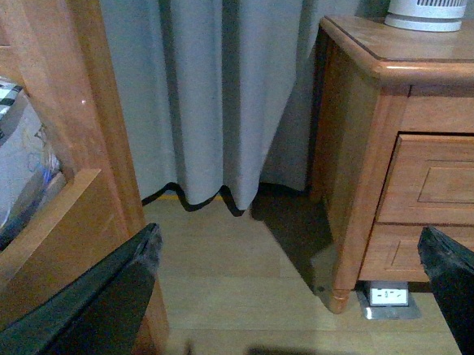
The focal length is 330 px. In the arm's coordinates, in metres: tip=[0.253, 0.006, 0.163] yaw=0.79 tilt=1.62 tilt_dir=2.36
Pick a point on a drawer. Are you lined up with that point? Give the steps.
Drawer: at (449, 180)
Spot straight below the gripper: below the image
Error right in the image ≈ 0.257 m
Error up in the image ≈ 0.302 m
Image right, in the arm's axes = (cos(yaw), sin(yaw)) = (cos(0.79), sin(0.79)) = (0.704, 0.710)
Image up, in the arm's axes = (-sin(yaw), cos(yaw)) = (-0.710, 0.704)
Move = error right × image right + error up × image up = 0.257 × (0.704, 0.710) + 0.302 × (-0.710, 0.704) = (-0.033, 0.395) m
Goal = tip + move = (0.253, 0.006) + (-0.033, 0.395) = (0.220, 0.401) m
Length of the move = √((-0.033)² + 0.395²) = 0.396 m
Lined up (within 0.02 m)? 0.396 ≥ 0.02, so no
